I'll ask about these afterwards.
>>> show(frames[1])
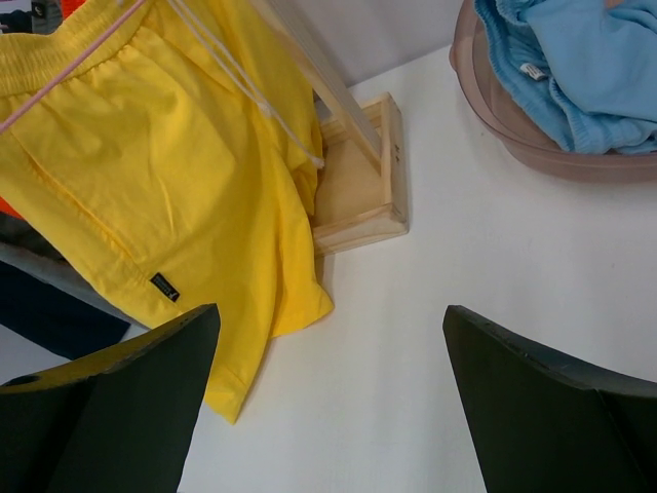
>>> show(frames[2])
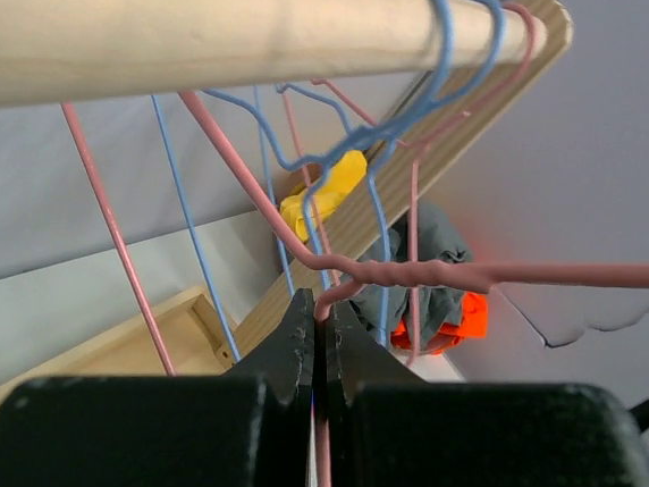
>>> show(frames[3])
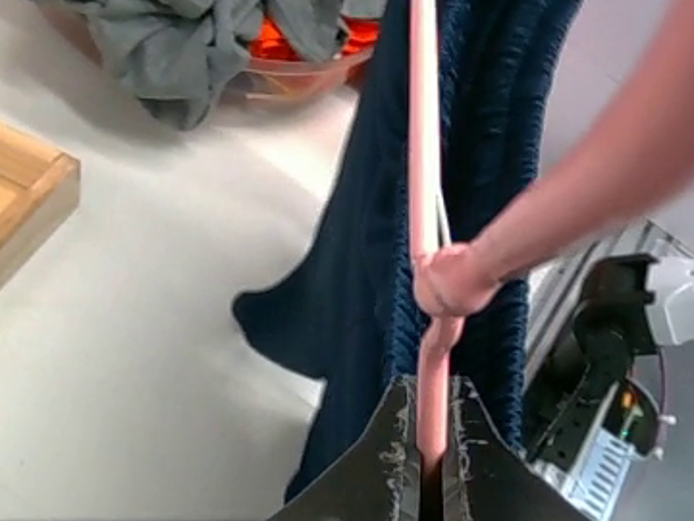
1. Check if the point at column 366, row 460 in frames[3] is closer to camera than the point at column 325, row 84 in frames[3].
yep
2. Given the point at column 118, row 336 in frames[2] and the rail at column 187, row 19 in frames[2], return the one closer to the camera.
The rail at column 187, row 19 in frames[2] is nearer.
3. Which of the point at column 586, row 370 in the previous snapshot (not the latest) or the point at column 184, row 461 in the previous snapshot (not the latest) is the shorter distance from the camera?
The point at column 184, row 461 in the previous snapshot (not the latest).
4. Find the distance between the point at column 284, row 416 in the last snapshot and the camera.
It's about 61.2 cm away.
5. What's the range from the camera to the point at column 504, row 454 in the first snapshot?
About 8.5 cm.
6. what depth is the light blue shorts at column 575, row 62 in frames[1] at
44.4 cm from the camera.
